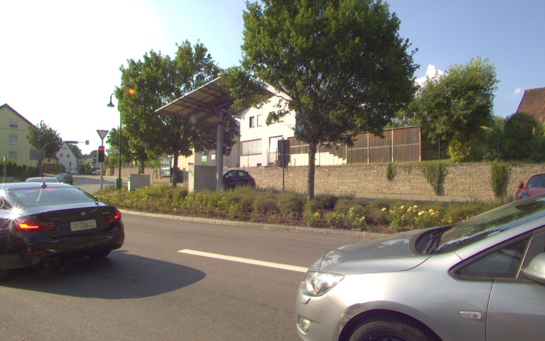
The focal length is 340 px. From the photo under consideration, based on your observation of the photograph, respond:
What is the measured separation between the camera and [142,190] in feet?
66.2

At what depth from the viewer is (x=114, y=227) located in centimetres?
543

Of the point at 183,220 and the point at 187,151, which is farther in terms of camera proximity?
the point at 187,151

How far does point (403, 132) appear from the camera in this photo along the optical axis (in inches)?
996

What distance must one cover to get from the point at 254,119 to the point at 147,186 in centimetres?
2423

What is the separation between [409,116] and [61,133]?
55566 mm

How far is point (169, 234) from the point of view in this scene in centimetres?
865

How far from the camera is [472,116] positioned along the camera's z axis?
20.5 metres

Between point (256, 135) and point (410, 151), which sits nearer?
point (410, 151)

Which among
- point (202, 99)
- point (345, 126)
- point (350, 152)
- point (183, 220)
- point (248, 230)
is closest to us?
point (248, 230)

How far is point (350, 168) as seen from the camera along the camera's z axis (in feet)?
85.4

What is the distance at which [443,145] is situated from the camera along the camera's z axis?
25.6 meters

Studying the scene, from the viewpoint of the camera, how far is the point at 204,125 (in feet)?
63.9

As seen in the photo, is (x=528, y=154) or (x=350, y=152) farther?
(x=350, y=152)

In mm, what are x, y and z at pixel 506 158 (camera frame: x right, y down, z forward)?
(13816, -701, 20227)

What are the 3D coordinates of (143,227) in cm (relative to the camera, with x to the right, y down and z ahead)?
(-380, 162, 992)

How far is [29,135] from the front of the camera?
53.0 m

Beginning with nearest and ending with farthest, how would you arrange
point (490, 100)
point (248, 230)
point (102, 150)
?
point (248, 230) < point (490, 100) < point (102, 150)

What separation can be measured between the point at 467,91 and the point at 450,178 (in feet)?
17.5

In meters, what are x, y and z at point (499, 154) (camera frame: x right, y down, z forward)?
(13.16, -0.90, 19.79)

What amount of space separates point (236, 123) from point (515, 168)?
50.2 feet

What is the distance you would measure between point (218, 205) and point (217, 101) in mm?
4795

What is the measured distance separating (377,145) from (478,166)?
827 cm
